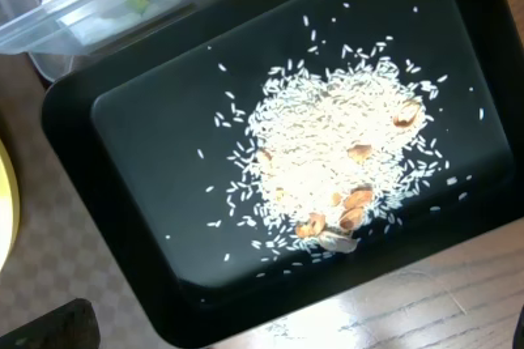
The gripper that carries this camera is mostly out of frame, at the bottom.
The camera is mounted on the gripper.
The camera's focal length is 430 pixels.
**Question:** How far must the jaws travel forward to reach the level of the black tray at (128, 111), in cm?
**Answer:** 20.5

**Question:** how far left-right is the black tray relative to the hand
(Unit: cm) Positive means right.
**Answer:** -11.7

